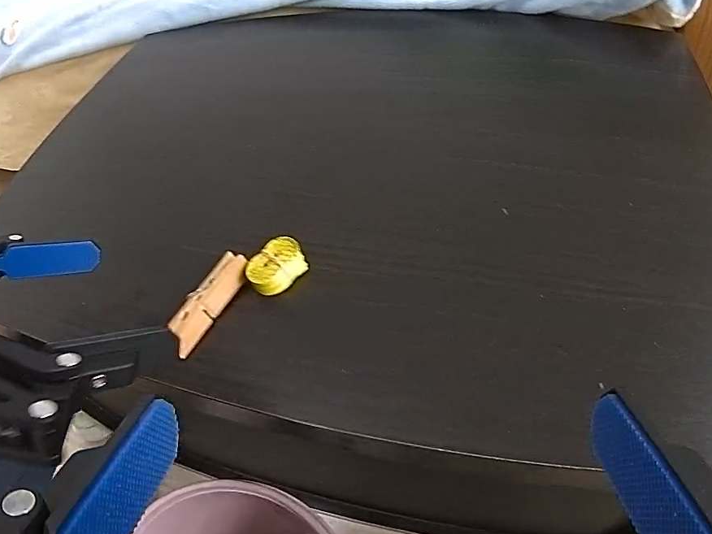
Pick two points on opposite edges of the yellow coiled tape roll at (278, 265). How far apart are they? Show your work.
True size ~ 3.1 cm
Opposite edges: (252, 287), (300, 245)
Size in the image = sqrt((300 - 252)**2 + (287 - 245)**2) = 64 px
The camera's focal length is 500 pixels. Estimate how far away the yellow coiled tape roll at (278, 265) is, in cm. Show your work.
Depth = focal length * true size / size in the image = 500 * 3.1 / 64 = 24.2 cm
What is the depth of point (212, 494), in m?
0.357
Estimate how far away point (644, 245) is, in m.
0.233
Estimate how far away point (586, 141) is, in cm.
28.8
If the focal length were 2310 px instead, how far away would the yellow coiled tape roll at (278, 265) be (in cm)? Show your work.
Depth = focal length * true size / size in the image = 2310 * 3.1 / 64 = 111.9 cm
